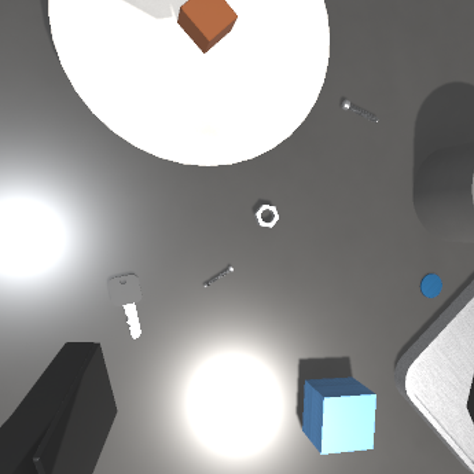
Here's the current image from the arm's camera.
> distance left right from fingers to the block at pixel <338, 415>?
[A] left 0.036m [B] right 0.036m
B
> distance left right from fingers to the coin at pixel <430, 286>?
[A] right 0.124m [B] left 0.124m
A
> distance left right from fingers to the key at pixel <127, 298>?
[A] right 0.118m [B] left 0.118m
B
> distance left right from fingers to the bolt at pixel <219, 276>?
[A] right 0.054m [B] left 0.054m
B
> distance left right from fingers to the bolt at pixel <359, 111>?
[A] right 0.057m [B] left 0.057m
A
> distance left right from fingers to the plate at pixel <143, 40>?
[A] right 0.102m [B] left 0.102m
B
